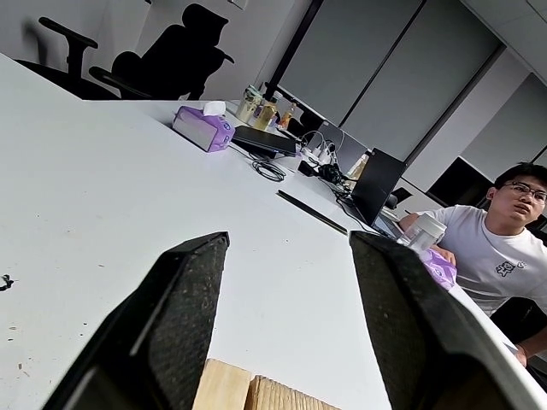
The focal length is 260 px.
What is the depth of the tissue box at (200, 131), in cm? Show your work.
True size ≈ 6.8 cm
Edges: (193, 142), (211, 115)
Size in pixels = √((211 − 193)² + (142 − 115)²) = 32 px
Depth = focal length × true size ÷ size in pixels = 260 × 6.8 ÷ 32 = 55.2 cm
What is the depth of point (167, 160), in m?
0.423
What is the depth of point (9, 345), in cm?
13.6
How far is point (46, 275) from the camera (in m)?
0.176
